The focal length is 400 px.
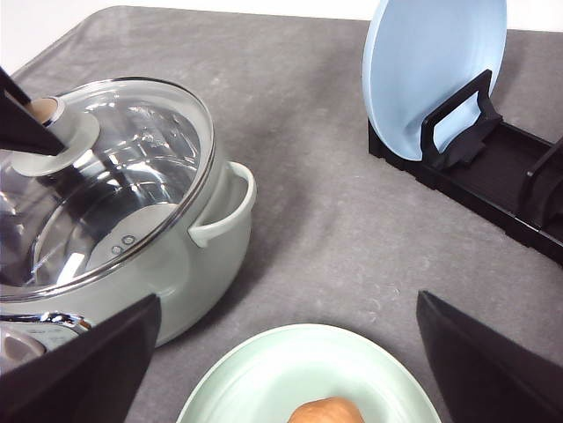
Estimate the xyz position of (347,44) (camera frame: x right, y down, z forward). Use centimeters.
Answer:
(9.1, -26.2, 63.2)

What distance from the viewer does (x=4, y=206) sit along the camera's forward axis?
1.247ft

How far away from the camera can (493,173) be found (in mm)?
421

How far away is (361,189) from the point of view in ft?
1.466

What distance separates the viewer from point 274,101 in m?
0.573

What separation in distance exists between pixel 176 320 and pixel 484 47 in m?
0.421

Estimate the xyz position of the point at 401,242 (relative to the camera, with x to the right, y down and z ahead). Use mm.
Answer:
(112, 32, 396)

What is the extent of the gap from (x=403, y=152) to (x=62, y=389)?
0.382 m

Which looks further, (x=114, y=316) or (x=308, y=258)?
(x=308, y=258)

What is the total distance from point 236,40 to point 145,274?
1.763ft

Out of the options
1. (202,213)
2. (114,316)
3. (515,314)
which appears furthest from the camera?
(515,314)

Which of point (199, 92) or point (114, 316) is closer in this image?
point (114, 316)

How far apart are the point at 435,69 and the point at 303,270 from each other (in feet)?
0.830

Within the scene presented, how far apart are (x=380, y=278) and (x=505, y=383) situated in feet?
0.977

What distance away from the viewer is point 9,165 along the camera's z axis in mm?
382

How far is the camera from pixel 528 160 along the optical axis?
42.2 centimetres

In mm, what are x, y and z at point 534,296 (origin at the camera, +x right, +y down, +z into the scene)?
(210, 74, 343)

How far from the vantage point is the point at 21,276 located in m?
0.366

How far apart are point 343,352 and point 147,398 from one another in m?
0.173

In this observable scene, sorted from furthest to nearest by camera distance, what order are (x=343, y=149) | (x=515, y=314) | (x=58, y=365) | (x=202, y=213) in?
(x=343, y=149) > (x=515, y=314) > (x=202, y=213) > (x=58, y=365)

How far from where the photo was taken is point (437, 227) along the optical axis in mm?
400

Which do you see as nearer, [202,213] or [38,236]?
[202,213]

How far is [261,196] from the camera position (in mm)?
465
